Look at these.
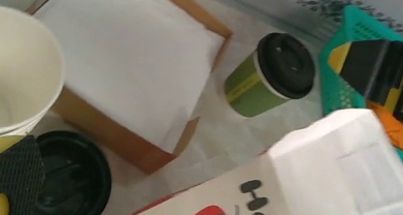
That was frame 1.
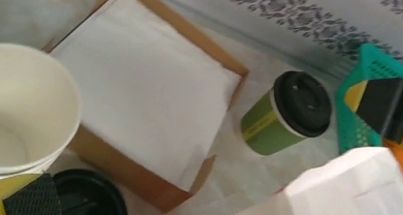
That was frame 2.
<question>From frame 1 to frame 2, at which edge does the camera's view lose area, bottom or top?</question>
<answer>bottom</answer>
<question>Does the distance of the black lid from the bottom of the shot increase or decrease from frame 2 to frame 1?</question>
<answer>increase</answer>
